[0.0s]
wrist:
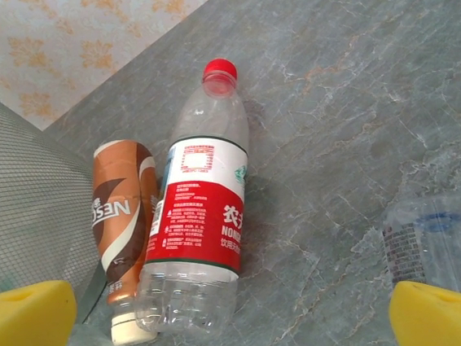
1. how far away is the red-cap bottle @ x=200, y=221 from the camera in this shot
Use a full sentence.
The distance from the camera to the red-cap bottle @ x=200, y=221 is 19.8 centimeters.
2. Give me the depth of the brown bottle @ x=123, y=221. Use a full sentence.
The estimated depth of the brown bottle @ x=123, y=221 from the camera is 24.4 centimeters.
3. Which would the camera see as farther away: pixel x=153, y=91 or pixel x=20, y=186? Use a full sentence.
Comparing pixel x=153, y=91 with pixel x=20, y=186, the object at greater depth is pixel x=153, y=91.
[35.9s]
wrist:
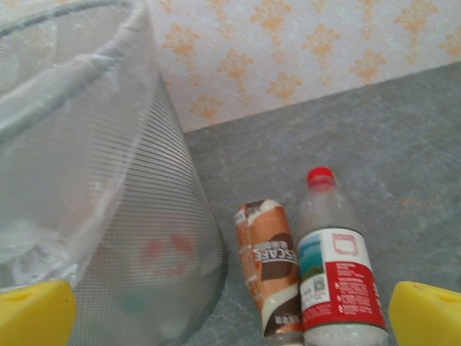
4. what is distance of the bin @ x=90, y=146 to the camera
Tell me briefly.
The depth of the bin @ x=90, y=146 is 16.0 centimeters.
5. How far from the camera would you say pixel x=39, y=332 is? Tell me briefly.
From the lens, pixel x=39, y=332 is about 7.8 centimeters away.
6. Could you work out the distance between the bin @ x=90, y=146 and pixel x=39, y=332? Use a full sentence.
The direct distance between the bin @ x=90, y=146 and pixel x=39, y=332 works out to 10.1 centimeters.
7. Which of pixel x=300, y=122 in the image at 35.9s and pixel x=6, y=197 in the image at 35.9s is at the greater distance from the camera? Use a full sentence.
Of pixel x=300, y=122 in the image at 35.9s and pixel x=6, y=197 in the image at 35.9s, the more distant from the viewpoint is pixel x=300, y=122 in the image at 35.9s.
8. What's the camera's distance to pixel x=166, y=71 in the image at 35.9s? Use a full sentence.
The camera sees pixel x=166, y=71 in the image at 35.9s at a depth of 53.1 centimeters.
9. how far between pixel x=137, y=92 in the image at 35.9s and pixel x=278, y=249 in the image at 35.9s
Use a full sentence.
In the real scene, pixel x=137, y=92 in the image at 35.9s and pixel x=278, y=249 in the image at 35.9s are separated by 20.4 centimeters, point to point.
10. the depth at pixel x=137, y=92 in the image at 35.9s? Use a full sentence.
The distance between the lens and pixel x=137, y=92 in the image at 35.9s is 17.6 centimeters.
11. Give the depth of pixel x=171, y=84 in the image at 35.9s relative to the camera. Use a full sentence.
By my estimate, pixel x=171, y=84 in the image at 35.9s is 54.6 centimeters from the camera.
